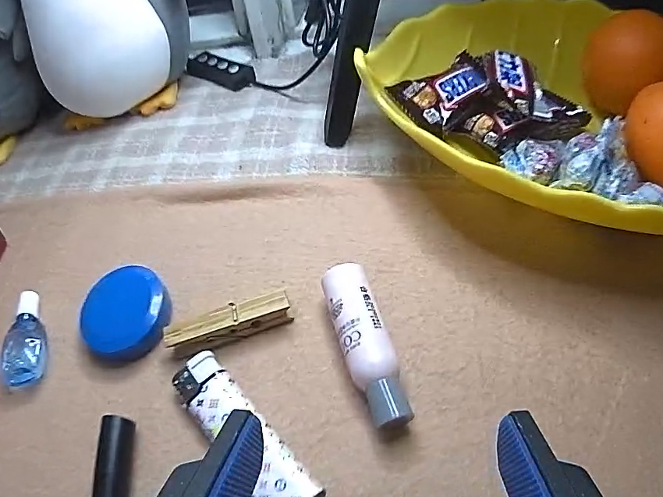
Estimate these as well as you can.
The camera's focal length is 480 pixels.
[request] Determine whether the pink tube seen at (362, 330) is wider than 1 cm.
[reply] Yes
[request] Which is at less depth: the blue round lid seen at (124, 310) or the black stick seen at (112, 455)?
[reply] black stick
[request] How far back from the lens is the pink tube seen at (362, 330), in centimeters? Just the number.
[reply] 19.3
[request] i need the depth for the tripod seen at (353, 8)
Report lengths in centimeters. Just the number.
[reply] 23.2
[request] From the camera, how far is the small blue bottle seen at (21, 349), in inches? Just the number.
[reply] 7.9
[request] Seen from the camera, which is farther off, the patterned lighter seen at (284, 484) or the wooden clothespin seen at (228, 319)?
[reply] wooden clothespin
